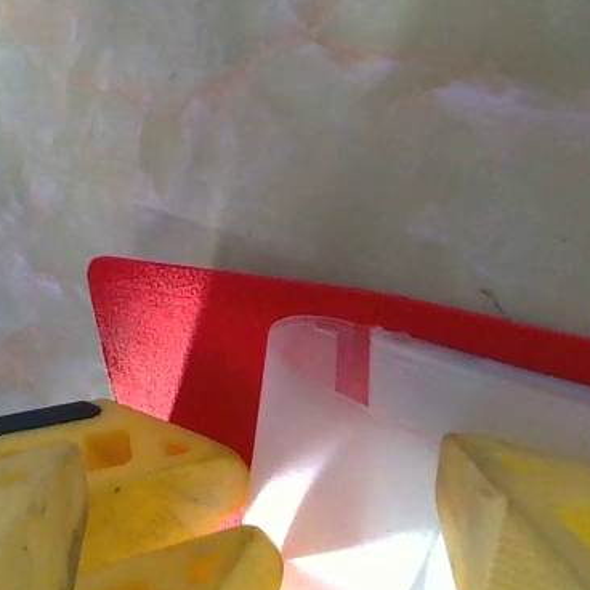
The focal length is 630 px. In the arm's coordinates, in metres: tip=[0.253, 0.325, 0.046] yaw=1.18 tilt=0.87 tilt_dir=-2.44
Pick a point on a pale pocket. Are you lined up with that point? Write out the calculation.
Pale pocket: pixel (374, 483)
Where the gripper would land if it went straight down: (373, 417)
Gap right in the image ≈ 0.000 m
Gap up in the image ≈ -0.012 m
Image right, in the arm's axes = (cos(yaw), sin(yaw)) = (cos(1.18), sin(1.18)) = (0.381, 0.925)
Image up, in the arm's axes = (-sin(yaw), cos(yaw)) = (-0.925, 0.381)
Move = gap right · image right + gap up · image up = 0.000 · (0.381, 0.925) + (-0.012) · (-0.925, 0.381) = (0.011, -0.005) m
Target = tip + move = (0.253, 0.325) + (0.011, -0.005) = (0.264, 0.320) m
Distance to move = √(0.011² + (-0.005)²) = 0.012 m
Lined up (within 0.02 m)? 0.012 < 0.02, so yes
